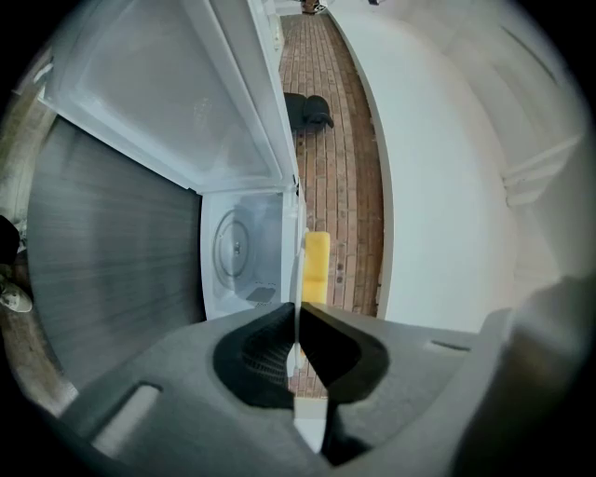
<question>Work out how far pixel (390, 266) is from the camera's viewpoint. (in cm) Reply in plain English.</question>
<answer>The camera's distance to pixel (390, 266) comes out to 62.2 cm.</answer>
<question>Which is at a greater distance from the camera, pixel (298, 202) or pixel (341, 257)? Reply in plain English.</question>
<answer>Given pixel (298, 202) and pixel (341, 257), the farther one from the lens is pixel (341, 257).</answer>
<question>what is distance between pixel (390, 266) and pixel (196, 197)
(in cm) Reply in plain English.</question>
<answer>Between pixel (390, 266) and pixel (196, 197), the distance is 82.2 cm.</answer>
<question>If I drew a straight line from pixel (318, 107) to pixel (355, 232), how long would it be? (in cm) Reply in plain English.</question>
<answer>Going straight from pixel (318, 107) to pixel (355, 232) covers 77.2 cm.</answer>
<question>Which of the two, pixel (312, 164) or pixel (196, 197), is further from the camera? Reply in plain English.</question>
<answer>Out of pixel (312, 164) and pixel (196, 197), the one further from the camera is pixel (312, 164).</answer>
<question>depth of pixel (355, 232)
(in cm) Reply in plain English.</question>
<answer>The camera's distance to pixel (355, 232) comes out to 76.0 cm.</answer>
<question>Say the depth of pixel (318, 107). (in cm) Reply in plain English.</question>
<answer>The camera is separated from pixel (318, 107) by 64.9 cm.</answer>
